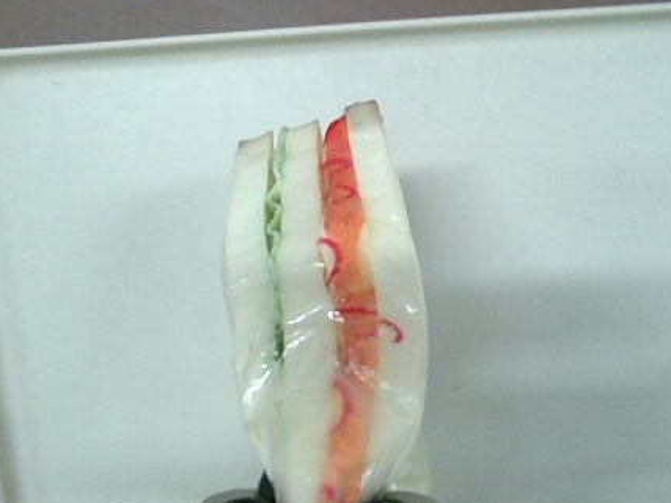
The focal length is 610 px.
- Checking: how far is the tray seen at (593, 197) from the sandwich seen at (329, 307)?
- 19.1 cm or so.
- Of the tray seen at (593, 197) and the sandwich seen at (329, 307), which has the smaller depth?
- The sandwich is in front.
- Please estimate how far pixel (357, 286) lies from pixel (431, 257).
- About 15.2 cm, straight-line.
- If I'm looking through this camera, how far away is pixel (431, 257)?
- Roughly 29.2 cm.
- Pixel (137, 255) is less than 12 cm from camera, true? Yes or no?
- no
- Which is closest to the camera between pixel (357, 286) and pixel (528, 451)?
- Pixel (357, 286).
